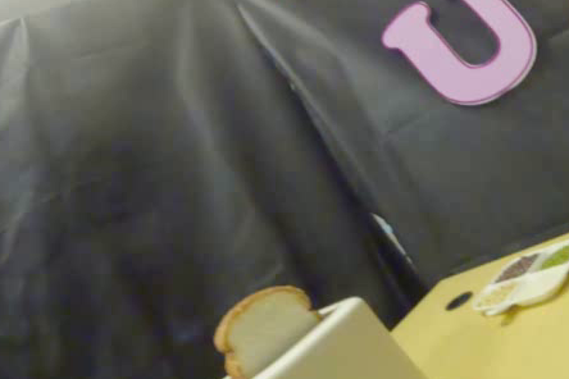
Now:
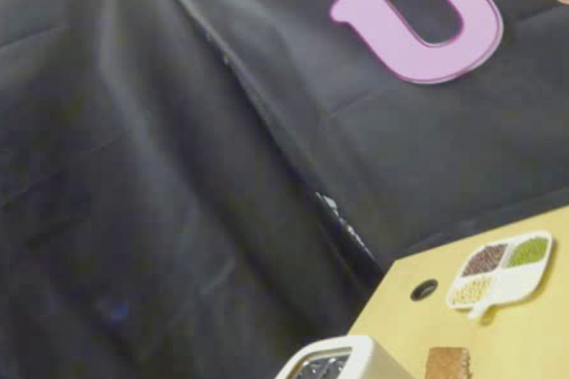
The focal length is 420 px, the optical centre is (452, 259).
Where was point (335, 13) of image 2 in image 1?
[386, 40]
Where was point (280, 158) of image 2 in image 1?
[337, 177]
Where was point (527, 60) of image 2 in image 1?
[563, 76]
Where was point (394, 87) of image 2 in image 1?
[442, 110]
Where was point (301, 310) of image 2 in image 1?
hidden
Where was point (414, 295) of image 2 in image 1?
[449, 306]
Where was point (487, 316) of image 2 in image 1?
[508, 316]
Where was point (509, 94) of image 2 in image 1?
[549, 109]
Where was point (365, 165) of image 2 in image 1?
[418, 186]
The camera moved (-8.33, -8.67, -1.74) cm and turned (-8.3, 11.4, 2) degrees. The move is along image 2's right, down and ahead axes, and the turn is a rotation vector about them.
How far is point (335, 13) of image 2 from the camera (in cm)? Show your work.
Same point in image 1: (386, 40)
Lens distortion: too large to triangulate
Depth ≈ 72.5 cm
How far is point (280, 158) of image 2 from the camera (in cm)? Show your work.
Same point in image 1: (337, 177)
Lens distortion: too large to triangulate
Depth ≈ 90.9 cm
